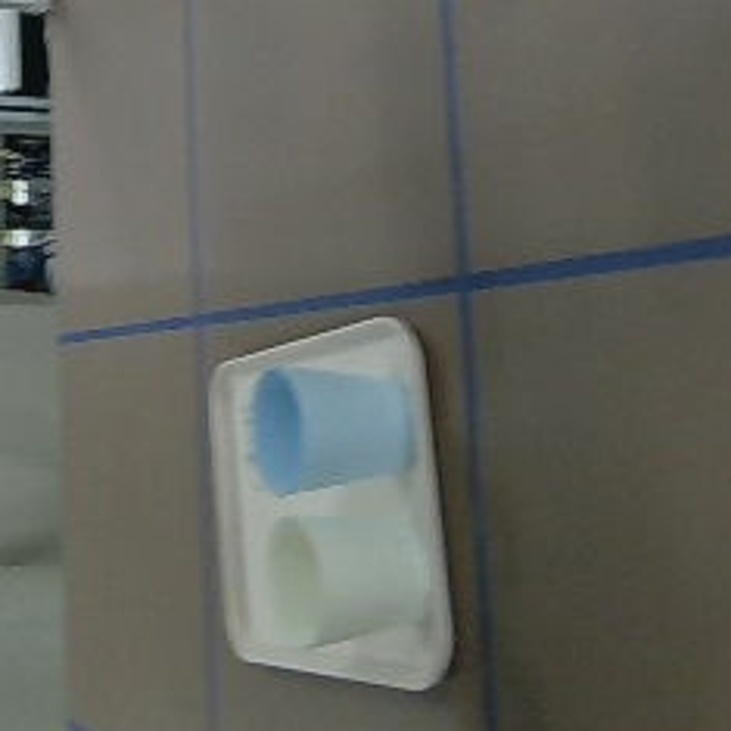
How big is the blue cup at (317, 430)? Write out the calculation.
Real size ≈ 9.9 cm
Edge pixels: (253, 430), (412, 430)
Size in the image = 412 - 253 = 159 px
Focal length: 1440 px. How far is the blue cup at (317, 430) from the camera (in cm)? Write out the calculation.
Depth = focal length × real size / size in the image = 1440 × 9.9 / 159 = 89.7 cm
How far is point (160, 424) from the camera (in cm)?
126.3
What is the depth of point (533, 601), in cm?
75.8
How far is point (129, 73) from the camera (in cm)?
136.7
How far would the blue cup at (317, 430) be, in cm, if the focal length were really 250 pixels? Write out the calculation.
Depth = focal length × real size / size in the image = 250 × 9.9 / 159 = 15.6 cm
